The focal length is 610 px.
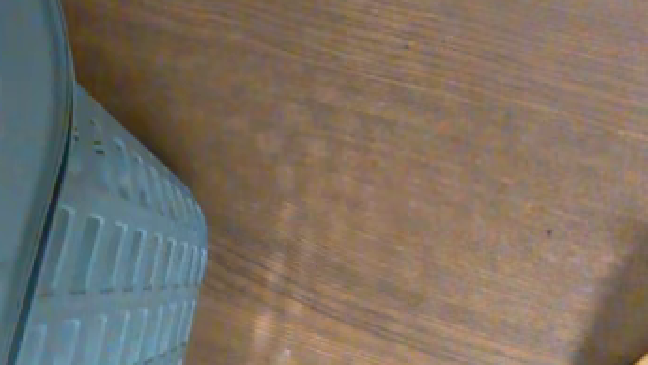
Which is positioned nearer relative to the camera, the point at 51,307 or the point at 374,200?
the point at 51,307

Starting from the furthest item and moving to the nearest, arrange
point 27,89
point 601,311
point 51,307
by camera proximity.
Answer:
point 601,311 > point 51,307 > point 27,89

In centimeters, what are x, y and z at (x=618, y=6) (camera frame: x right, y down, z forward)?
(18.9, -11.3, 40.7)

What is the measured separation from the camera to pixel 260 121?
0.426 meters

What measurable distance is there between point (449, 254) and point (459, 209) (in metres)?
0.030

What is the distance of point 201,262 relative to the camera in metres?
0.397

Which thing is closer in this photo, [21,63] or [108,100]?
[21,63]

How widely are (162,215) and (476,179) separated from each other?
0.209m

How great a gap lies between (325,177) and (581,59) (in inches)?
7.12

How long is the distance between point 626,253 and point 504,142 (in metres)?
0.100

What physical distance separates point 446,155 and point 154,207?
0.679ft

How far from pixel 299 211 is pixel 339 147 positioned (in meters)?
0.051

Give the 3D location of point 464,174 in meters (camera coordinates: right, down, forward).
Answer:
(0.090, -0.005, 0.401)

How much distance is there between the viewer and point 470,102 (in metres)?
0.409

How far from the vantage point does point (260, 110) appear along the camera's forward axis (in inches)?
16.83

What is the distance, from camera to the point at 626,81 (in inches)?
15.66

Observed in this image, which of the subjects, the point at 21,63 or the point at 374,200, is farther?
the point at 374,200

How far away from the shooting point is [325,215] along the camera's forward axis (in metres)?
0.408

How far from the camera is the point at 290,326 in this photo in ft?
1.306

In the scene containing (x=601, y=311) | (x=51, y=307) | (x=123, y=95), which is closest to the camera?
(x=51, y=307)

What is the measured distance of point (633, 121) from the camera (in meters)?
0.393

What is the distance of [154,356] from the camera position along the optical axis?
1.058ft

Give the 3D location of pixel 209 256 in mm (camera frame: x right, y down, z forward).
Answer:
(-79, 51, 413)
